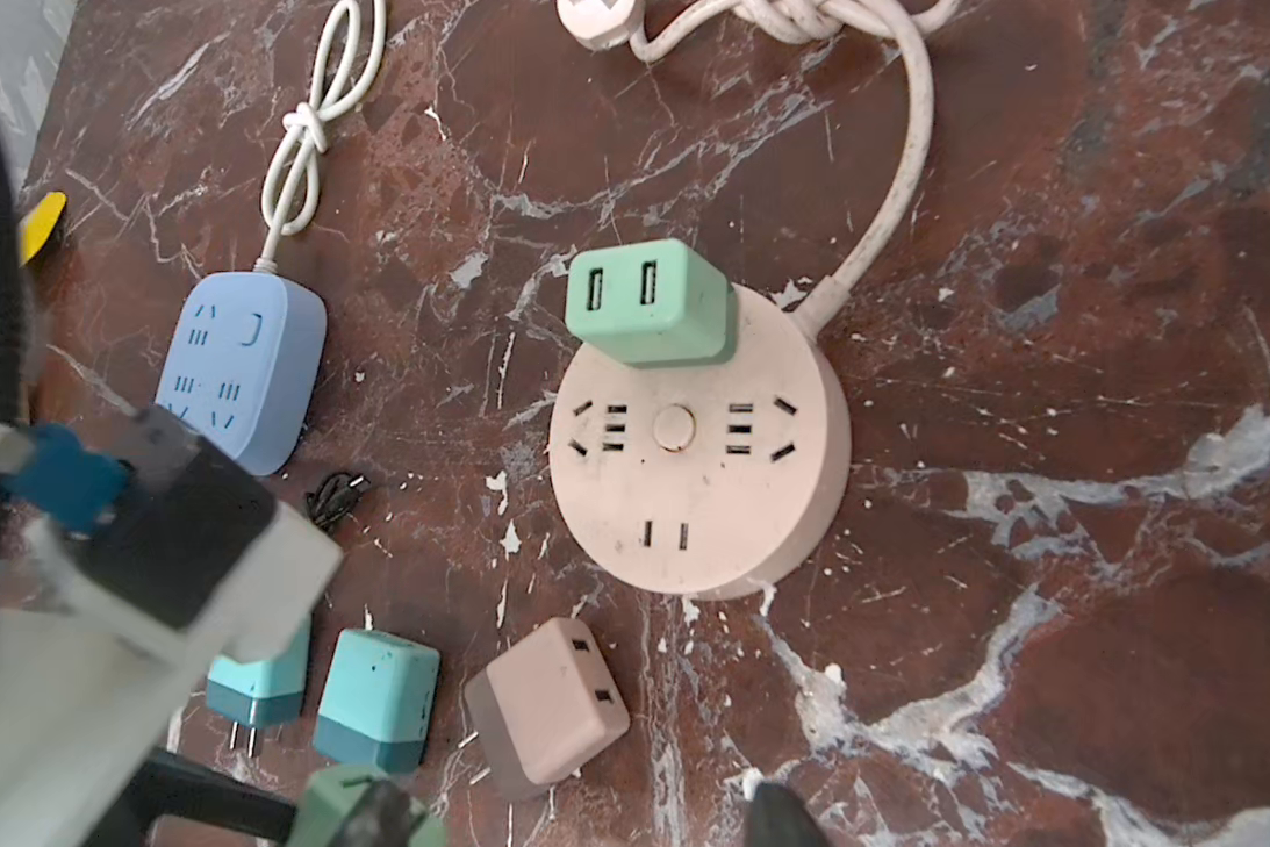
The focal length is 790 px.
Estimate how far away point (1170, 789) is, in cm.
19.6
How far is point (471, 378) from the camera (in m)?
0.36
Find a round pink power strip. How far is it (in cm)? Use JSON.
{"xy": [697, 451], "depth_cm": 25.6}
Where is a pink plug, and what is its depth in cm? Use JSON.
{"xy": [540, 703], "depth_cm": 26.7}
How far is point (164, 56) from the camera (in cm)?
61.7
